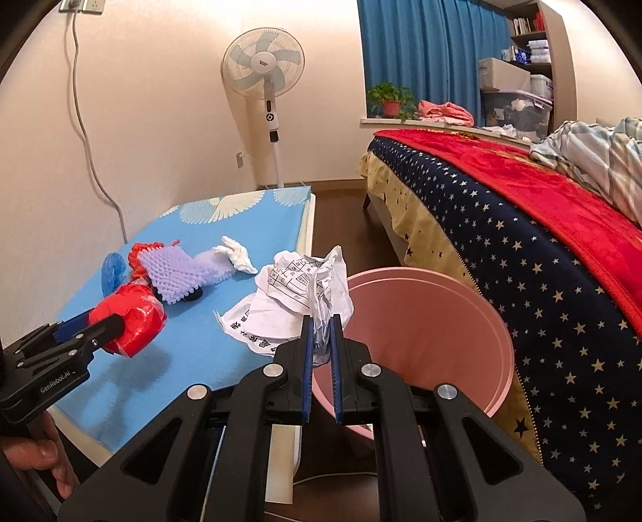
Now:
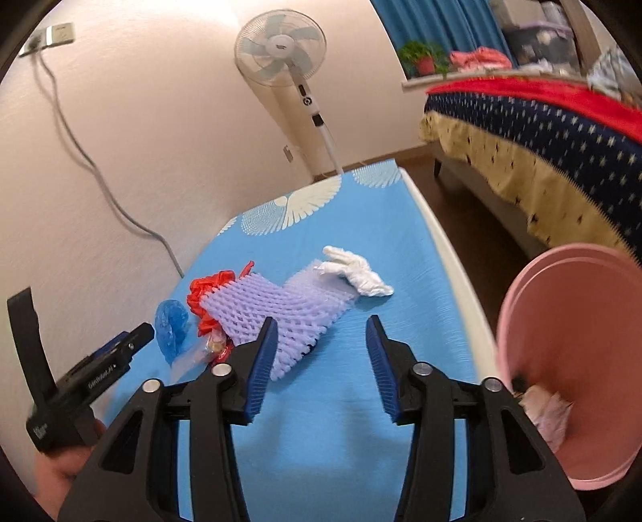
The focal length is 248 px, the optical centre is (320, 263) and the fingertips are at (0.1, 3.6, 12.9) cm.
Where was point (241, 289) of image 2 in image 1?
[165, 253]
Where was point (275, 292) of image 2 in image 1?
[185, 258]
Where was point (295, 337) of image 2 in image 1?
[187, 282]
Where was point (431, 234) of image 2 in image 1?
[298, 242]
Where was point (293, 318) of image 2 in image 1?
[190, 272]
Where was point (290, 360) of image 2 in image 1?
[180, 293]
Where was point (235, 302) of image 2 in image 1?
[159, 259]
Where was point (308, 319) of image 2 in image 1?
[198, 274]
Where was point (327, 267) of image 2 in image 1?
[219, 248]
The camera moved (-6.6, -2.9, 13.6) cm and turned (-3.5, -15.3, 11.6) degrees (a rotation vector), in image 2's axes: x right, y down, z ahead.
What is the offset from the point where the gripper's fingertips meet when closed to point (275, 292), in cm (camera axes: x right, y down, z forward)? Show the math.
In image 1: (185, 258)
Lens distortion: too large to triangulate
Depth by eye ≈ 25.7 cm
Right of the camera ≈ -4.8 cm
Down from the camera ≈ 3.1 cm
Offset = (right, down, depth) - fingertips = (-4.8, 3.1, 25.7) - (0.1, 3.6, 12.9) = (-4.9, -0.5, 12.8) cm
Between the fingers? no
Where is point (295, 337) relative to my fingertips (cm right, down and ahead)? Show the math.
In image 1: (187, 282)
Lens distortion: too large to triangulate
Depth by eye ≈ 20.6 cm
Right of the camera ≈ -2.2 cm
Down from the camera ≈ 6.3 cm
Offset = (right, down, depth) - fingertips = (-2.2, 6.3, 20.6) - (0.1, 3.6, 12.9) = (-2.3, 2.7, 7.7) cm
Between the fingers? no
